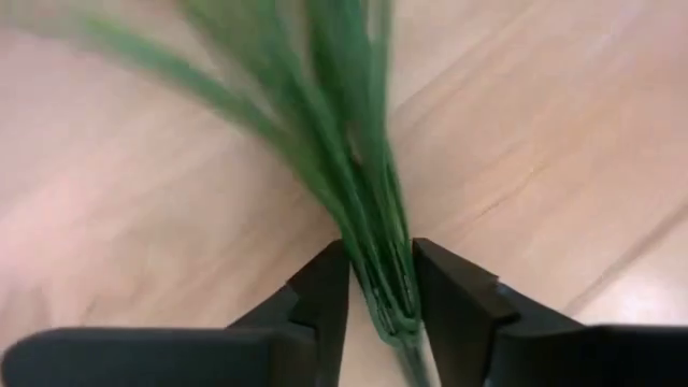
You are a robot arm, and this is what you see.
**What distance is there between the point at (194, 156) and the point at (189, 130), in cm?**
~0.8 cm

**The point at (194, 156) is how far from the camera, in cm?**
Looks like 10.5 cm.

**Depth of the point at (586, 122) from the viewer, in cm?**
The camera is 12.6 cm from the point at (586, 122).

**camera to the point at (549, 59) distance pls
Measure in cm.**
Roughly 12.1 cm.

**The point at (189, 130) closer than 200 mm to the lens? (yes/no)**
Yes.

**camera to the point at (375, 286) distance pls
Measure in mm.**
Depth: 113 mm.

